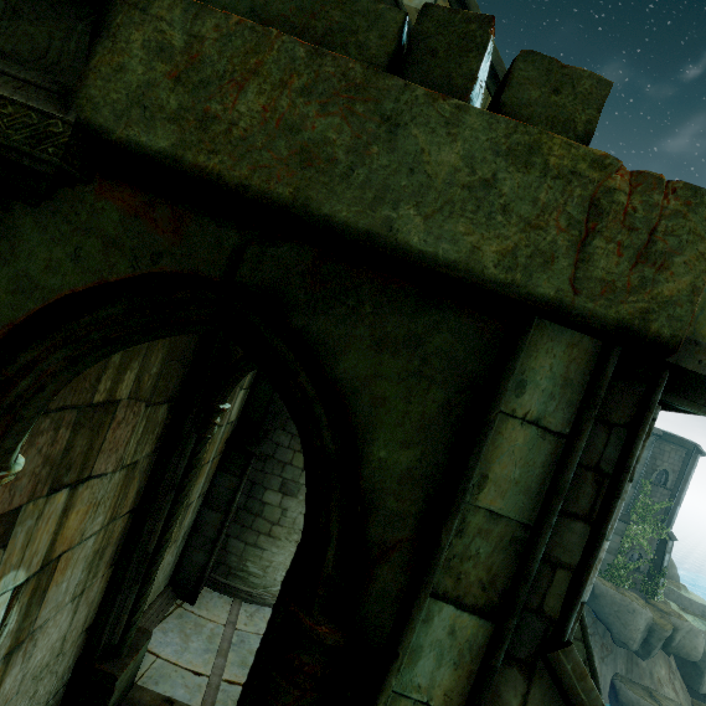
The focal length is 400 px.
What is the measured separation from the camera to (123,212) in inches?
79.9

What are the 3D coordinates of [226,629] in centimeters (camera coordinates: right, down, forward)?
(-285, 625, 865)

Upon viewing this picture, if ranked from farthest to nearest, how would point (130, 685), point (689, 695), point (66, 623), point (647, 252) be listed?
point (689, 695), point (130, 685), point (66, 623), point (647, 252)

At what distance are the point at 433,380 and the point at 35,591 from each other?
4900 mm

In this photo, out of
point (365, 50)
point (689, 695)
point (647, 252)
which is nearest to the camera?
point (647, 252)

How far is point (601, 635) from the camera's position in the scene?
21687 mm

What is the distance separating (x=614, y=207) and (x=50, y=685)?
807 centimetres

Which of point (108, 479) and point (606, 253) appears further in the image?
point (108, 479)

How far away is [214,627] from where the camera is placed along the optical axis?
8.64 meters

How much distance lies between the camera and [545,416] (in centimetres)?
192

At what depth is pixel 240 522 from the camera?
10.2m

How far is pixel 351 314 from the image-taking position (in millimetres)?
2003

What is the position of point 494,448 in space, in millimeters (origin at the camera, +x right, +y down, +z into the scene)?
(686, 469, 1914)

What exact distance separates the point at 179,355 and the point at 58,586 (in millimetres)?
3019

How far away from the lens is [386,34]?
200 cm

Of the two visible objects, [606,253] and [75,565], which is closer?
[606,253]

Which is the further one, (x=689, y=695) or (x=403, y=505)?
(x=689, y=695)

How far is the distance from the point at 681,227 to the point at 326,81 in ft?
5.71

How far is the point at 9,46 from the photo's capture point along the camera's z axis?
2.07 meters

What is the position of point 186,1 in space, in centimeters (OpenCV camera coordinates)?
(-77, -161, 190)

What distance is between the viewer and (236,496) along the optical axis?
9478mm

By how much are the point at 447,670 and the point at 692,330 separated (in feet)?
7.04

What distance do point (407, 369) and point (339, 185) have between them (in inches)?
36.4
